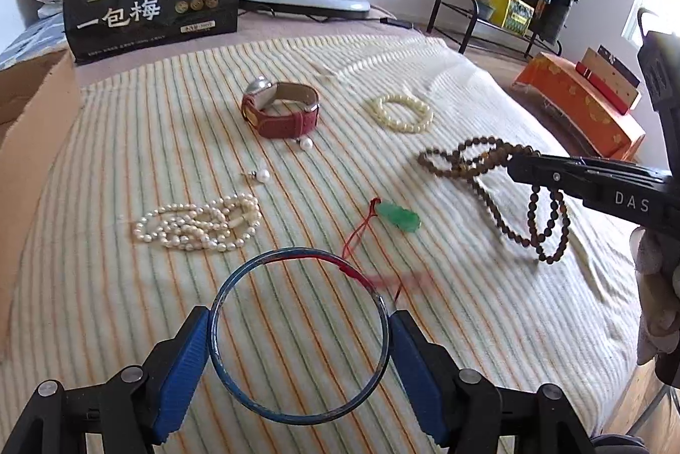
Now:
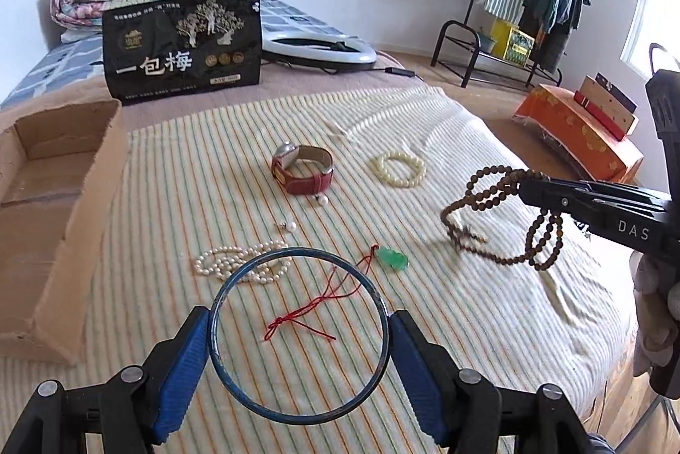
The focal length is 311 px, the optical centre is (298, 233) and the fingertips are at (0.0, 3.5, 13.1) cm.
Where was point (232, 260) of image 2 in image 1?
[182, 221]
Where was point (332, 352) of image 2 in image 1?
[315, 343]
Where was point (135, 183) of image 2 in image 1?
[83, 139]
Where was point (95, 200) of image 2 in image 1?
[26, 157]
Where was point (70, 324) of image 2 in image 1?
out of view
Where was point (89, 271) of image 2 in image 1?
[17, 243]
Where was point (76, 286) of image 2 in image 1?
out of view
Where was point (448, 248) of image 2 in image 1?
[466, 204]
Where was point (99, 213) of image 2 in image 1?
[32, 174]
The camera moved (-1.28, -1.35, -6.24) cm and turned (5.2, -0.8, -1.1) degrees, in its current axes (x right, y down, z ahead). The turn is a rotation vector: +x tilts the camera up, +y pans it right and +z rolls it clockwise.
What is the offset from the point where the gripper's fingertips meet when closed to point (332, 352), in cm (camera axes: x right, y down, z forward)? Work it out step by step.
In image 1: (315, 343)
Lens distortion: too large to triangulate
Depth ≈ 19.4 cm
Right of the camera ≈ 2.2 cm
Down from the camera ≈ 7.8 cm
Offset = (right, down, depth) - fingertips = (2.2, 7.8, 19.4) - (0.0, 3.5, 13.1) = (2.2, 4.3, 6.3) cm
Between the fingers? no
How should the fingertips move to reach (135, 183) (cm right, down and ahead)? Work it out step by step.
In image 1: (83, 139)
Lens distortion: too large to triangulate
Depth ≈ 27.1 cm
Right of the camera ≈ -15.9 cm
Down from the camera ≈ -4.9 cm
Offset = (right, down, depth) - fingertips = (-15.9, -4.9, 27.1) - (0.0, 3.5, 13.1) = (-15.9, -8.4, 14.0) cm
Between the fingers? no
